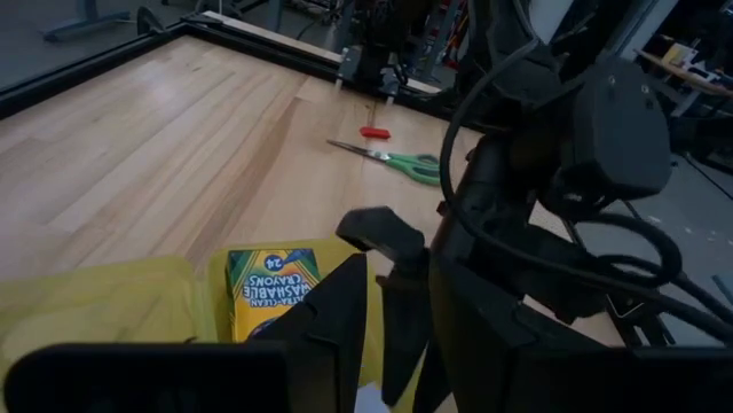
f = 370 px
the yellow-green crayon box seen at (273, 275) left-right relation to gripper - Left
fingertips to the yellow-green crayon box along approach axis - 163mm
Image vertical correction to aim the gripper at the yellow-green crayon box - Down
